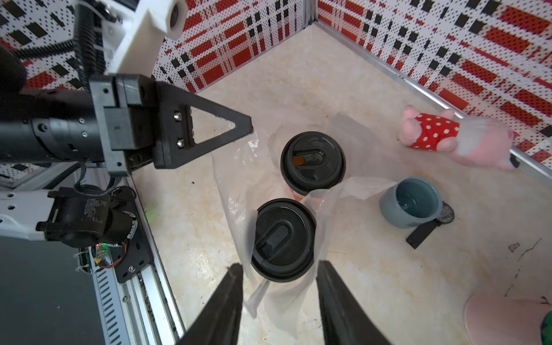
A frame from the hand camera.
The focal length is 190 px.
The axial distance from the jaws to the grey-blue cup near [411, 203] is 25.2 cm.
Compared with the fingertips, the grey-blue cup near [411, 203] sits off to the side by 25.9 cm right.
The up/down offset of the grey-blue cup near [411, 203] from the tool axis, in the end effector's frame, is 13.7 cm down.
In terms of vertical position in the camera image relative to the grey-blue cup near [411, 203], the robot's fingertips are further down.
